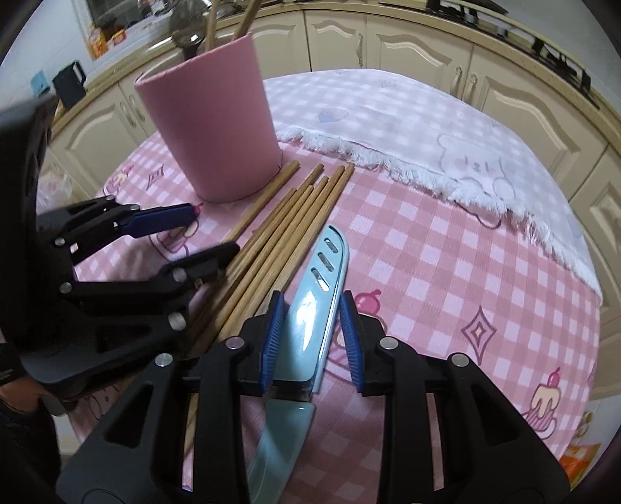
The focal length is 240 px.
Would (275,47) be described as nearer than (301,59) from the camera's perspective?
Yes

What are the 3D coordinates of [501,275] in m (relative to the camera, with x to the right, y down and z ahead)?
(0.125, 0.024, 0.122)

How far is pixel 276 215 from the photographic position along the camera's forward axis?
0.531 ft

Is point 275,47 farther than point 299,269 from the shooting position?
Yes

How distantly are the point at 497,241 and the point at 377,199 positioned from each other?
0.315ft

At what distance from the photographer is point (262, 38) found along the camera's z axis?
77.1cm

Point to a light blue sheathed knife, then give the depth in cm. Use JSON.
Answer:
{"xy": [310, 318], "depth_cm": 12.0}

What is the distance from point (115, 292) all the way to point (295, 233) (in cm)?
11.0

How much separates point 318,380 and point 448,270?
0.324 ft

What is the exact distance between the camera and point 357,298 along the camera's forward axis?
0.13 metres

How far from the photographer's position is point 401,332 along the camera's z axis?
11.6 cm

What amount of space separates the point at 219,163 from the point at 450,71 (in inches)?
26.84

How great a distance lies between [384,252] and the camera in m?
0.14

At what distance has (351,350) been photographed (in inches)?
3.36

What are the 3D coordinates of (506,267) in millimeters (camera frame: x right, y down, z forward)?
(133, 20, 124)

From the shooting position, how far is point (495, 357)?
0.10m

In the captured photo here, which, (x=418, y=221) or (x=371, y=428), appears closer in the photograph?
(x=371, y=428)

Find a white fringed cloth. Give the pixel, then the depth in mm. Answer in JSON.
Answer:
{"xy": [426, 128], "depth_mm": 198}

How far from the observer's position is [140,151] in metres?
0.24
